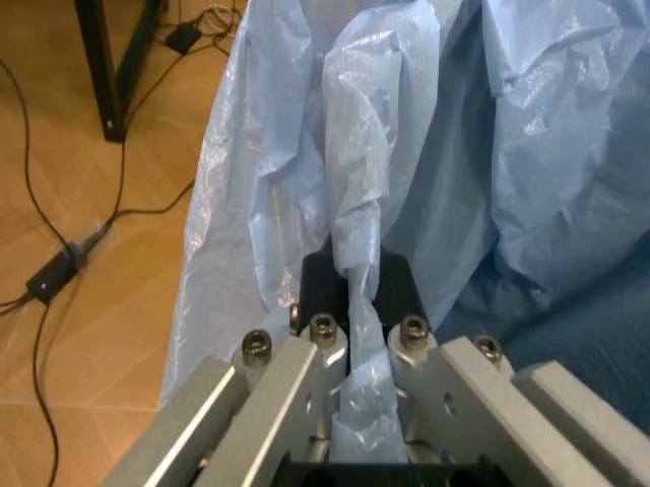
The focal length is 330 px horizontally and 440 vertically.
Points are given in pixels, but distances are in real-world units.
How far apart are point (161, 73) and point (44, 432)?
1017mm

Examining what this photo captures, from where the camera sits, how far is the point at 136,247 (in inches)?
36.76

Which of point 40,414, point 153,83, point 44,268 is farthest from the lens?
point 153,83

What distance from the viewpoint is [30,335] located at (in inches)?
30.07

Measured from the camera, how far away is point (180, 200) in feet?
3.432

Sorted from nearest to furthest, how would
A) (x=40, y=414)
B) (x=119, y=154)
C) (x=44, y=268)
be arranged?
(x=40, y=414)
(x=44, y=268)
(x=119, y=154)

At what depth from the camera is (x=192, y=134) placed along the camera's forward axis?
1.192 m

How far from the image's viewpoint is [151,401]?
756 mm

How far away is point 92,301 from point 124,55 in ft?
2.447

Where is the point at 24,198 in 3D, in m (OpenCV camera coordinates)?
(-0.833, -0.106, 0.915)

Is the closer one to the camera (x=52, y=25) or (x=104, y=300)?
(x=104, y=300)

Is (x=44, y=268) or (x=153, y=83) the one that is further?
(x=153, y=83)

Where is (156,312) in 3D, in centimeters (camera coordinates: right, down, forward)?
(-43.6, 12.8, 86.5)

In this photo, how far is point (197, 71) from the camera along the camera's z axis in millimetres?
1365

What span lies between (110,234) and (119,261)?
0.076 meters

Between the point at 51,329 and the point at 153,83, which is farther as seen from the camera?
the point at 153,83

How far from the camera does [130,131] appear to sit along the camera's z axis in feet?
3.684

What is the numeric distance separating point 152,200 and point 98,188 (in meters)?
0.157

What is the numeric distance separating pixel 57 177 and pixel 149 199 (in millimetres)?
261

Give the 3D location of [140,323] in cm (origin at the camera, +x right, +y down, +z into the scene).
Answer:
(-46.7, 14.4, 84.3)

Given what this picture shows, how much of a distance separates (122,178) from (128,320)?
38.2 centimetres

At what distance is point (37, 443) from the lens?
0.678 metres

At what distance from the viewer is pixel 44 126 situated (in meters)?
1.041
